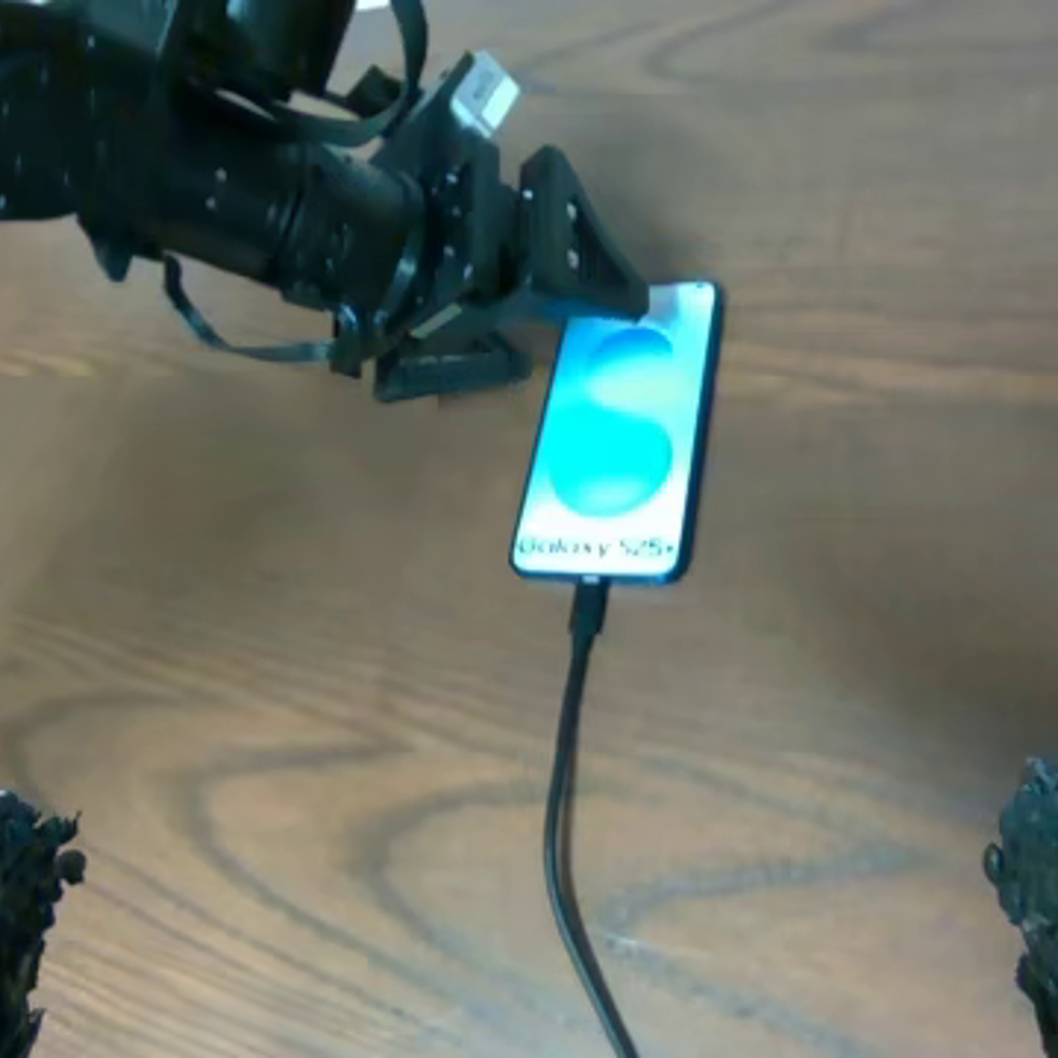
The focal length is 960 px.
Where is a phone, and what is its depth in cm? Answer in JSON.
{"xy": [615, 471], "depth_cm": 40.8}
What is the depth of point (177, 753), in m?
0.419
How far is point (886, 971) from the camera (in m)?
0.292
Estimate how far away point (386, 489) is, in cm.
45.7
